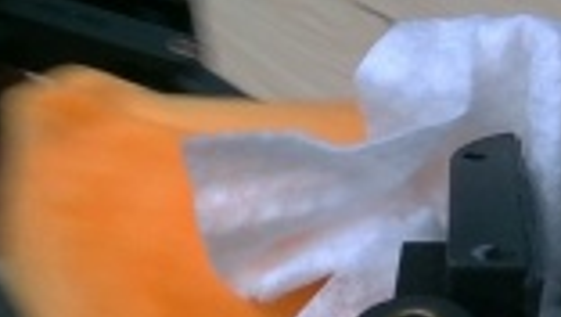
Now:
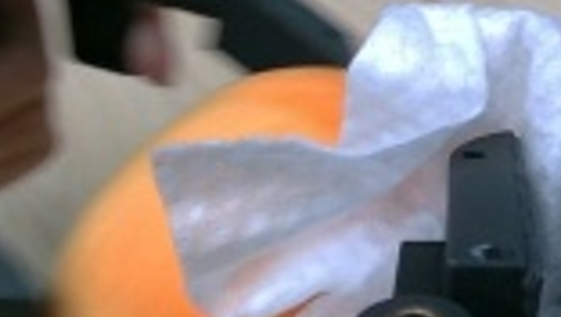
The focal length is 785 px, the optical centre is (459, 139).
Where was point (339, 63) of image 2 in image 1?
moved
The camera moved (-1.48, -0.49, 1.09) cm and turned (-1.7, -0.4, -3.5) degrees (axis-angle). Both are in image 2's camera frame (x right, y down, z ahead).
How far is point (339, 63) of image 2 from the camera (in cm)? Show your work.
In image 1: it moved, so can't triangulate
Estimated depth ≈ 15.7 cm
